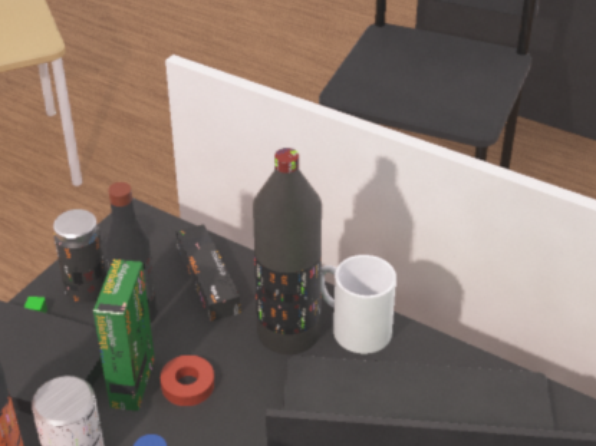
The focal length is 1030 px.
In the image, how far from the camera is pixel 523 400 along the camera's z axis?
135.5cm

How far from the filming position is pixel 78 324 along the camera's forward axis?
1427mm

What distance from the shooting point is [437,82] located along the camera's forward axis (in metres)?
2.54

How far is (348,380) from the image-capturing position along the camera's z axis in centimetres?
137.8

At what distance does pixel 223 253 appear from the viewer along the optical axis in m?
1.58

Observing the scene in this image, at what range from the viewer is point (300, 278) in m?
1.34

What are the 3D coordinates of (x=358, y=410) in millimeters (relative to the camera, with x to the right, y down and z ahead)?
(76, 239, 1341)

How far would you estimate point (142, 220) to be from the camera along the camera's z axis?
5.364 ft

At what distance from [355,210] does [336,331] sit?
0.25m

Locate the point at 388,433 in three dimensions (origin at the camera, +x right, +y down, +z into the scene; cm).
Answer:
(9.2, 21.7, 108.7)

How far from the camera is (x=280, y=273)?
4.348 ft

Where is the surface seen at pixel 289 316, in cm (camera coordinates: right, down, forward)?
(-1.2, 12.3, 137.6)

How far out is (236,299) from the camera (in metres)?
1.46
